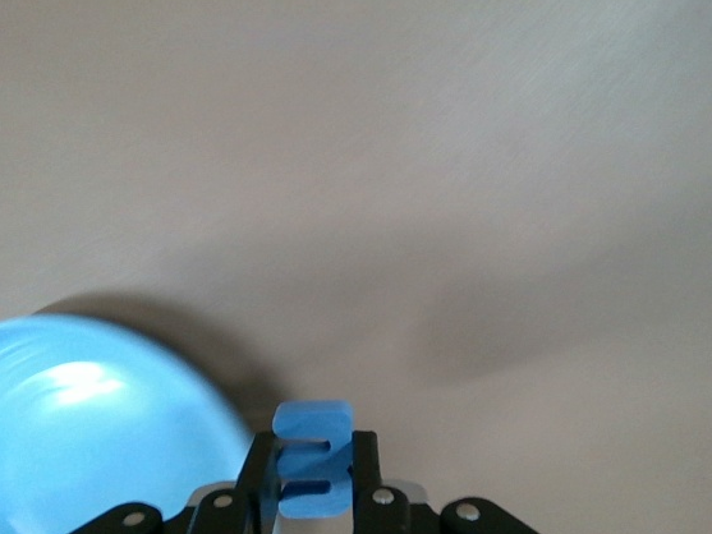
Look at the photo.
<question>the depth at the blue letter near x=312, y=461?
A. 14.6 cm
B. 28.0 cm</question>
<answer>A</answer>
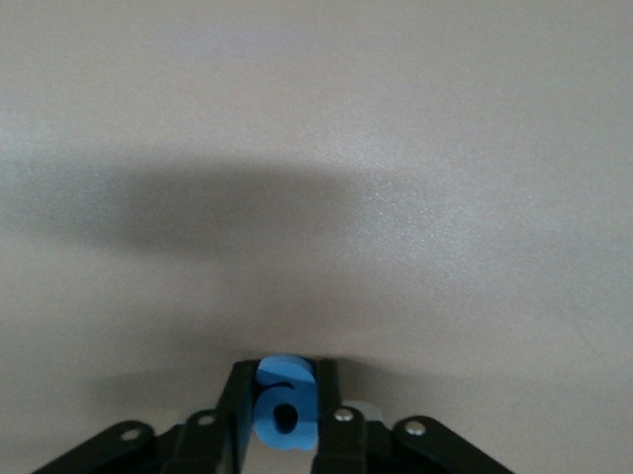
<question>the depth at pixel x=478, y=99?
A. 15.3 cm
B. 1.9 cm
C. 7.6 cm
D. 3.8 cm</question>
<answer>A</answer>
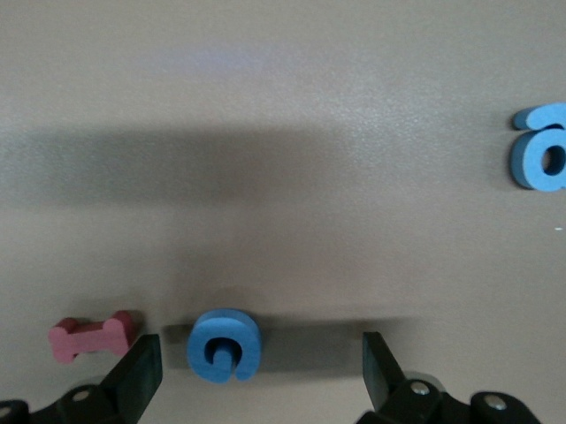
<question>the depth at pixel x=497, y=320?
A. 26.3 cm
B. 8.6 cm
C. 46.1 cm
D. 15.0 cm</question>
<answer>D</answer>
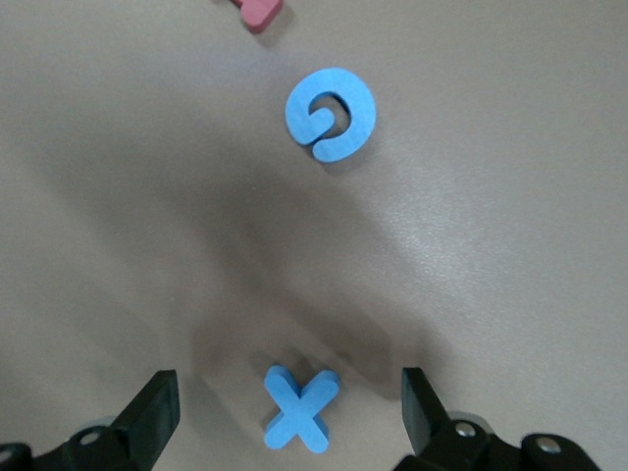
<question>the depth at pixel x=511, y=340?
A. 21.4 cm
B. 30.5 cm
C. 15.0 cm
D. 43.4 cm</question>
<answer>C</answer>
